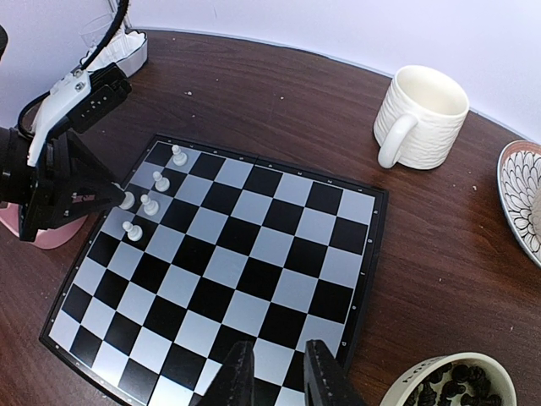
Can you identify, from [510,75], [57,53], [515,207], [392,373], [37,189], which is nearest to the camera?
[37,189]

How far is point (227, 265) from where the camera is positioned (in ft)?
0.804

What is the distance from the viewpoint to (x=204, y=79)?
415 millimetres

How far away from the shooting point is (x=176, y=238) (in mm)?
259

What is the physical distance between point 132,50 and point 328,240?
0.490 m

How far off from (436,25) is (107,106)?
43.5 centimetres

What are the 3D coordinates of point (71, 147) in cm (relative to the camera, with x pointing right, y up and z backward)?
(-17.6, 4.6, -20.2)

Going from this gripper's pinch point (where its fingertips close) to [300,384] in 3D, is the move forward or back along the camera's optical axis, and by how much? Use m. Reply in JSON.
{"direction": "forward", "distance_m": 0.099}

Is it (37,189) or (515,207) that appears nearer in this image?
(37,189)

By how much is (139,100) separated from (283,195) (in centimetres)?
29.5

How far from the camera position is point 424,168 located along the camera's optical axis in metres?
0.307

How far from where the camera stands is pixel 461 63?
13.73 inches

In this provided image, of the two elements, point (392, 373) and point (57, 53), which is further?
point (57, 53)

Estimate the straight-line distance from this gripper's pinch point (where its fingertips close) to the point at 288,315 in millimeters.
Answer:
135

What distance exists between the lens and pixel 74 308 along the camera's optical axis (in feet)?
0.725

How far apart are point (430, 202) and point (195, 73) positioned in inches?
15.48

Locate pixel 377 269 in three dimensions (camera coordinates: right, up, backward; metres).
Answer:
(0.097, -0.065, -0.254)

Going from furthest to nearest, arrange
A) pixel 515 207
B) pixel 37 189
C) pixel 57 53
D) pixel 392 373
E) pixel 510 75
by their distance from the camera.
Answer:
1. pixel 57 53
2. pixel 510 75
3. pixel 515 207
4. pixel 392 373
5. pixel 37 189

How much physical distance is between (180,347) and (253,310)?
70 millimetres

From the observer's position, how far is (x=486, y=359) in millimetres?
167

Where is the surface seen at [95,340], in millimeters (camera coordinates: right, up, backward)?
(-165, -128, -206)

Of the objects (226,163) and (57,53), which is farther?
(57,53)

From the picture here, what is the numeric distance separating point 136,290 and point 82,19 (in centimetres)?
66.6

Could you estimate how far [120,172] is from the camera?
325mm

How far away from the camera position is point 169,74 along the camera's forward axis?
43.0cm

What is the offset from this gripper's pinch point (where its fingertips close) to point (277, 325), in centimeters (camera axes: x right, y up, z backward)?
(0.1, -4.6, -12.5)

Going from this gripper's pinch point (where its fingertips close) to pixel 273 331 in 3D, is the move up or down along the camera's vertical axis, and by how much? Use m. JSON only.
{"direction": "down", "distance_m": 0.050}
